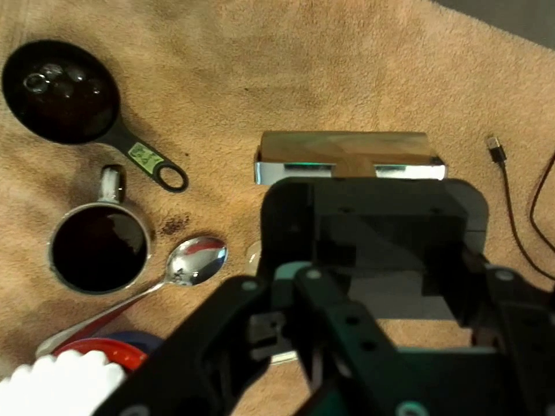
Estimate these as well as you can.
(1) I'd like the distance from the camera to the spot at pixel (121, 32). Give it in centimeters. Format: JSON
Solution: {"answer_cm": 40}
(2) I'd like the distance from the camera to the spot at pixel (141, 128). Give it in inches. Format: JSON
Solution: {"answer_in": 16}
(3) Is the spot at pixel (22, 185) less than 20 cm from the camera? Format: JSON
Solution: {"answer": false}
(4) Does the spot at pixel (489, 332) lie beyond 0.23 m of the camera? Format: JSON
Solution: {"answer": false}
